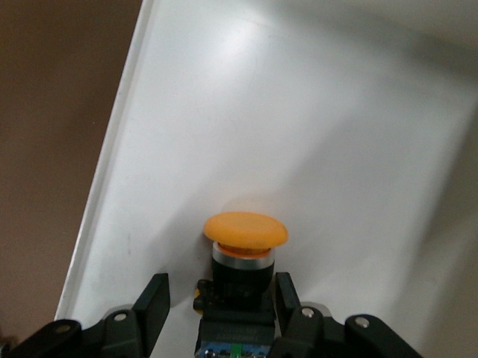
> What distance is the button seen at (245, 230) from the camera at? A rough figure will do.
0.12 m.
> Length of the button seen at (245, 230) (longest side)? A rough figure will do.
0.04 m.
